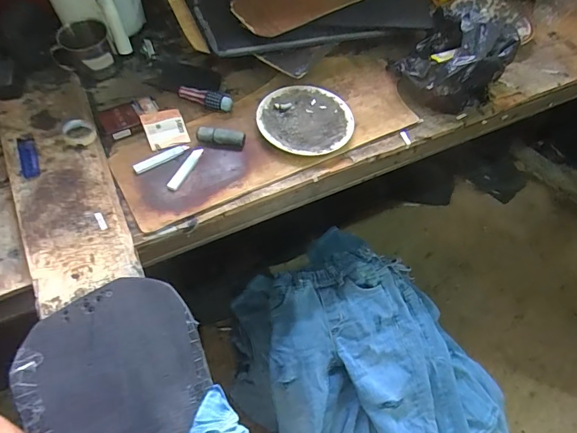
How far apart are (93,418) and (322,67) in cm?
68.6

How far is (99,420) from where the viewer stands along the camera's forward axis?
0.452 meters

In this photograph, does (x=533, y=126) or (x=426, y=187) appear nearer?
(x=426, y=187)

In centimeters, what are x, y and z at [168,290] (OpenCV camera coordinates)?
(-15.3, 9.5, 52.7)

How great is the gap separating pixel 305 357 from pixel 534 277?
1140 mm

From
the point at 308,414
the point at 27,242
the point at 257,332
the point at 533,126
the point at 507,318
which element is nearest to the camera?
the point at 27,242

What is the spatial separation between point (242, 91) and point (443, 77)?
0.382m

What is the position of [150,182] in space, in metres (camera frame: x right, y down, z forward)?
(-0.214, -0.053, 0.644)

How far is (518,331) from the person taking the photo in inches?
53.35

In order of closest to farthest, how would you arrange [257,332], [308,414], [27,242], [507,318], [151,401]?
[151,401] → [27,242] → [308,414] → [257,332] → [507,318]

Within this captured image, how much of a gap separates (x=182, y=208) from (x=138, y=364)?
0.233 m

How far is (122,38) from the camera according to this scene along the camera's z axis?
75.2 cm

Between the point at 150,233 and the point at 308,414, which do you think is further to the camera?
the point at 308,414

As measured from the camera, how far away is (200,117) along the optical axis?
0.731 metres

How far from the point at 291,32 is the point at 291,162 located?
0.264 m

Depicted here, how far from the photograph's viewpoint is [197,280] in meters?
1.346

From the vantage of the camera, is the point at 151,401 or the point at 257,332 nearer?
the point at 151,401

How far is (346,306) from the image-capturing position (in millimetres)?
786

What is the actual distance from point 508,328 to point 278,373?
3.267ft

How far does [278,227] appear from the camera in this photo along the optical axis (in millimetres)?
1417

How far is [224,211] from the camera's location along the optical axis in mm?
639

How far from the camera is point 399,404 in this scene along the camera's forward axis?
78.3 centimetres

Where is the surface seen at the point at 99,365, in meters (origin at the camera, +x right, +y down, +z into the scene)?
(-0.219, 0.173, 0.482)
